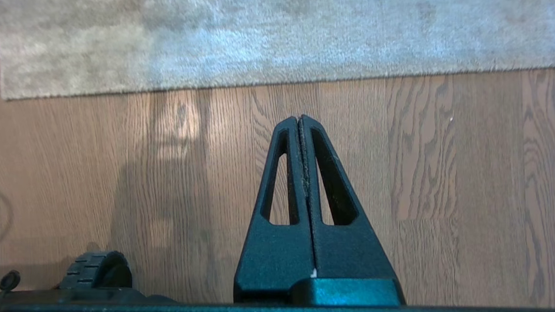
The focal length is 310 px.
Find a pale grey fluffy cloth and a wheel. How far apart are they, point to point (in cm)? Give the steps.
Pale grey fluffy cloth: at (111, 28), depth ≈ 57.3 cm
Wheel: at (98, 270), depth ≈ 49.7 cm
Gap across the image ≈ 41.5 cm
Depth gap = 57.3 - 49.7 = 7.6 cm
Total distance = √(gap across the image² + depth gap²) = √(41.5² + 7.6²) = 42.2 cm
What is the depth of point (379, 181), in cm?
57.3
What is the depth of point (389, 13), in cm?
56.1
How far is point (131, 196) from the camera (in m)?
0.593
